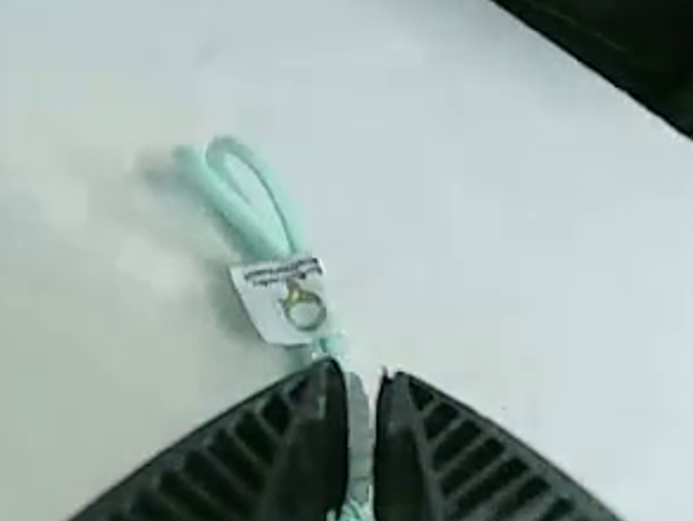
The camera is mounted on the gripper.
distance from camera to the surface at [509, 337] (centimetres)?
Looks like 37.9 centimetres.
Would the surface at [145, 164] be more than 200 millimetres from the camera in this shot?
yes
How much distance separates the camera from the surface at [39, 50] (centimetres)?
35.8 centimetres.
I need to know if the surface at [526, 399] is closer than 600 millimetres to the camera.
yes
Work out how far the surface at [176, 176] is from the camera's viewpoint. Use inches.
Roughly 13.8 inches from the viewpoint.
